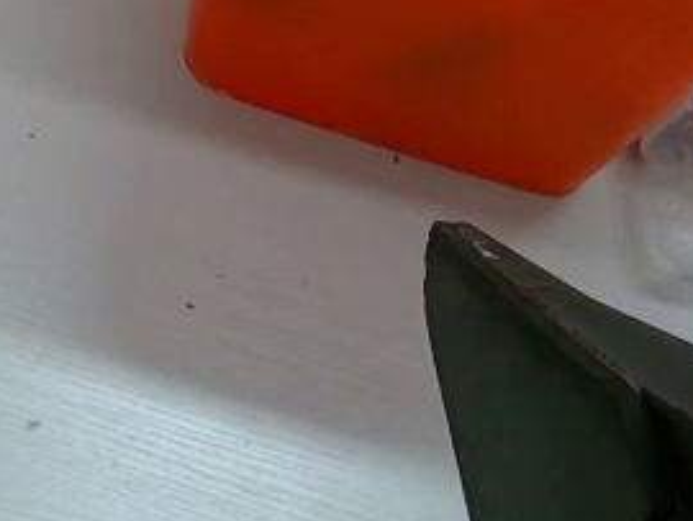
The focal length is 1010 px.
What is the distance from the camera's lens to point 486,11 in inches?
17.01

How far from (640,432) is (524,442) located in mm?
29

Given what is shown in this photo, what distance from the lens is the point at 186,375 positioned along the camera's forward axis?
1.493 feet

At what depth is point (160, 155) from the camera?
49.8 centimetres

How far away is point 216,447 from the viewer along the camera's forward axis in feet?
1.463

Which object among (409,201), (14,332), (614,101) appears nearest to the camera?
(14,332)

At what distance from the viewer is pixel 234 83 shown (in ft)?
1.677

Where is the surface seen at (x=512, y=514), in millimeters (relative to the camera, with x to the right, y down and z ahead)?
(18, 28, 120)

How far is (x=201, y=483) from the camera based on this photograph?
1.435ft

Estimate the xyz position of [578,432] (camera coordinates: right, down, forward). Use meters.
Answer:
(0.021, 0.015, 0.100)

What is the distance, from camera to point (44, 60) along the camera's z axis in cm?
50.2

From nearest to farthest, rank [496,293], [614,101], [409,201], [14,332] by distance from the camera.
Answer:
[496,293]
[14,332]
[614,101]
[409,201]

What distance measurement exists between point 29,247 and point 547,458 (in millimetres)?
387

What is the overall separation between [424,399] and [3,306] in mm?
197

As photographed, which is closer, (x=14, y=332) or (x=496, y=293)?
(x=496, y=293)

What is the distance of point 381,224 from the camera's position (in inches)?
20.37

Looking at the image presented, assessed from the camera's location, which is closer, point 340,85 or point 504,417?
point 504,417

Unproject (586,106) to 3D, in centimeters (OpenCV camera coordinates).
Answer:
(10.9, -7.2, 48.3)

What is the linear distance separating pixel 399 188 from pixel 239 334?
0.120m

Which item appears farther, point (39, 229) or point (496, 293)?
point (39, 229)

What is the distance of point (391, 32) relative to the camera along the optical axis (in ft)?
1.488

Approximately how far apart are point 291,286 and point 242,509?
0.107 meters

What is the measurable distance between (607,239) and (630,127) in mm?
80
